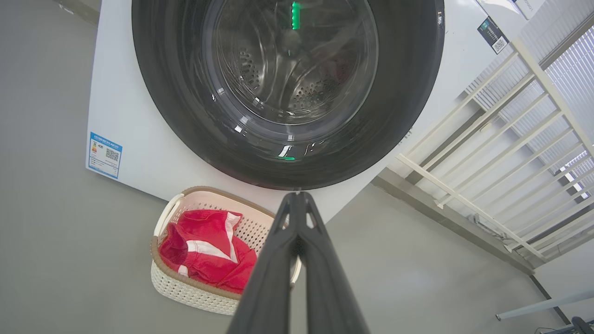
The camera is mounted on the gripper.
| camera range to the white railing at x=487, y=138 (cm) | 148 |
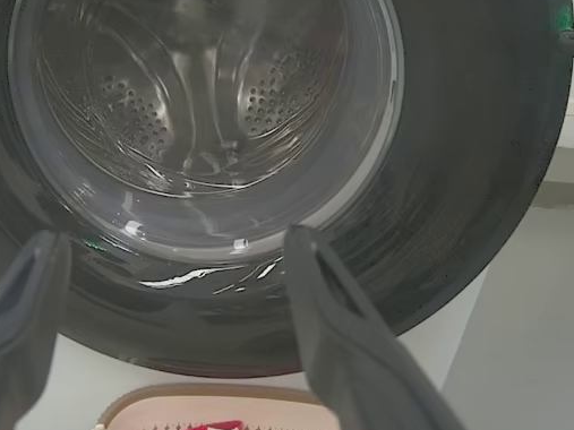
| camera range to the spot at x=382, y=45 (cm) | 47 |
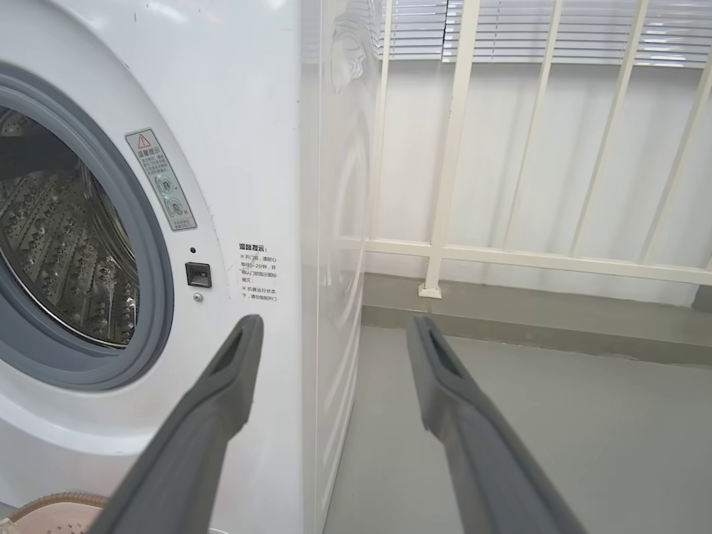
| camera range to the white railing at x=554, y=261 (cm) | 121 |
